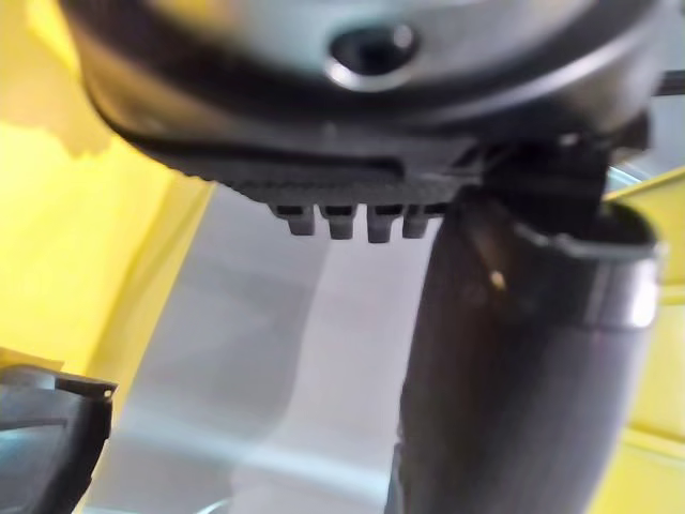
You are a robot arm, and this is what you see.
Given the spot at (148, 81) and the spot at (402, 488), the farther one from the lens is the spot at (402, 488).
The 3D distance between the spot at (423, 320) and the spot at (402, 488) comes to five centimetres.
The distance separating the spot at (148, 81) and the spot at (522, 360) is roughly seven centimetres.
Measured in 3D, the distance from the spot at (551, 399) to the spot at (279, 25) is six centimetres.
